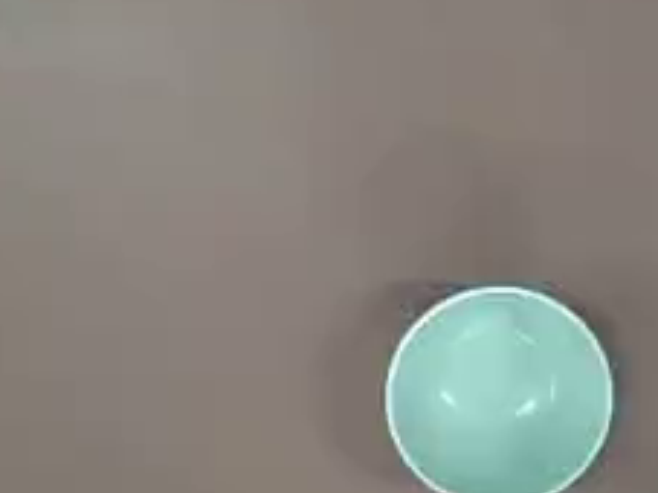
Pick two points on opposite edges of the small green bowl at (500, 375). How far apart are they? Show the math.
True size ≈ 12.3 cm
Edges: (386, 398), (613, 398)
Apparent size = 613 − 386 = 227 px
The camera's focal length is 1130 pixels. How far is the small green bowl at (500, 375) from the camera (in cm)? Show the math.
Depth = focal length × true size ÷ apparent size = 1130 × 12.3 ÷ 227 = 61.2 cm
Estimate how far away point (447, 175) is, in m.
0.64
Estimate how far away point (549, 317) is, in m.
0.61
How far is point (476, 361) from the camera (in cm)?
63.5
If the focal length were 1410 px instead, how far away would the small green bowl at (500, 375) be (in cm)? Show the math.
Depth = focal length × true size ÷ apparent size = 1410 × 12.3 ÷ 227 = 76.4 cm
